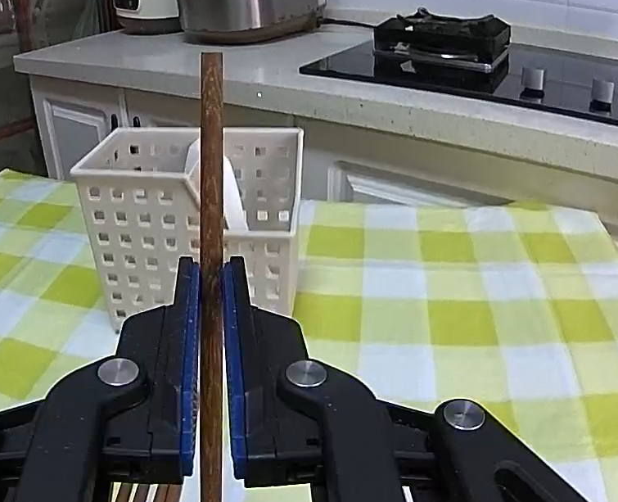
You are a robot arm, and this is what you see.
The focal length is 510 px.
Looking at the spot at 250,494 and the spot at 419,61, the camera sits closer to the spot at 250,494.
The distance from the camera to the spot at 341,386 comes out to 9 cm.
The depth of the spot at 191,183 is 30 cm.
